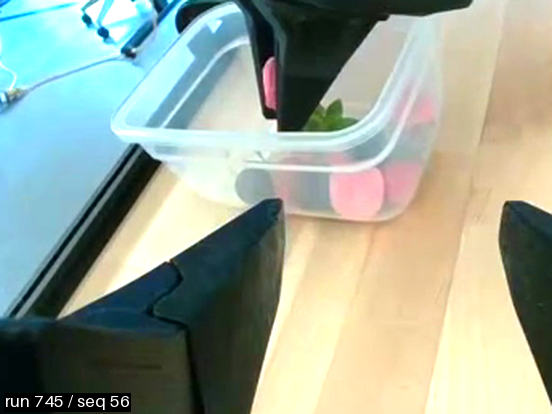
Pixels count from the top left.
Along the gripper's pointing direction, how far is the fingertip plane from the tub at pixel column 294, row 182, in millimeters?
150
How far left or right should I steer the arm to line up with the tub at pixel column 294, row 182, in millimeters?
38 left
